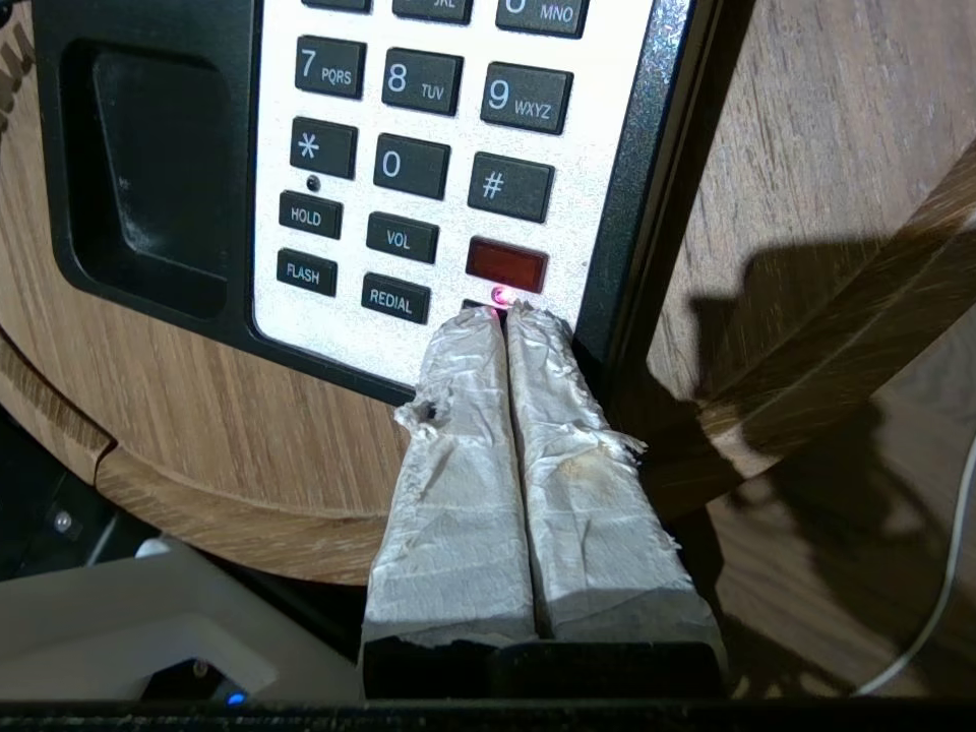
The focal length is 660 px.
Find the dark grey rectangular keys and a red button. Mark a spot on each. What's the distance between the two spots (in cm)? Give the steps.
Dark grey rectangular keys: pixel (422, 81), depth ≈ 11.9 cm
Red button: pixel (507, 263), depth ≈ 12.3 cm
Difference across the image ≈ 3.6 cm
Depth difference = 12.3 - 11.9 = 0.4 cm
Distance = √(difference across the image² + depth difference²) = √(3.6² + 0.4²) = 3.6 cm
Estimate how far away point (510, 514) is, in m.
0.081
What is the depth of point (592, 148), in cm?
11.1
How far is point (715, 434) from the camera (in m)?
0.141
